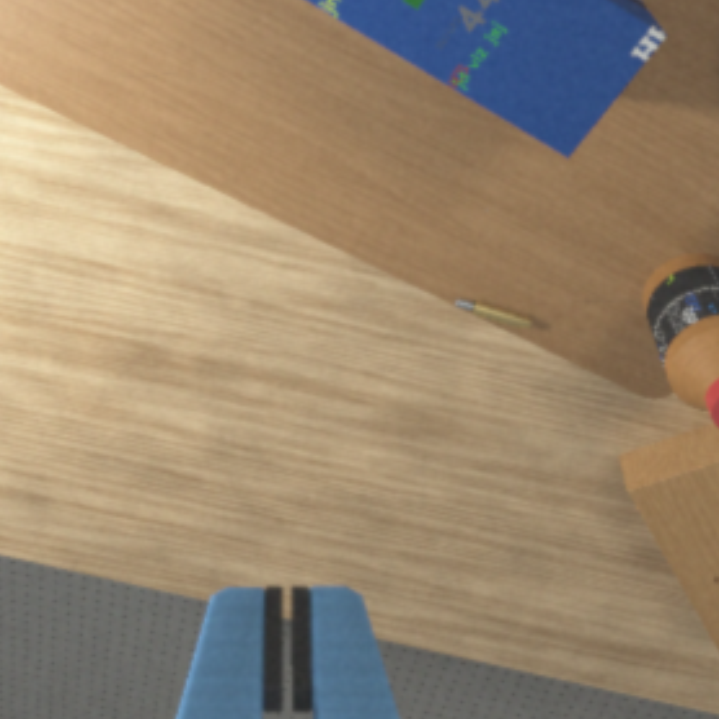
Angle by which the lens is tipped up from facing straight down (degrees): 35°
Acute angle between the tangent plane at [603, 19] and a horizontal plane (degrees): 1°
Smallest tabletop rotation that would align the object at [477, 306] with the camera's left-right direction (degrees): 17°
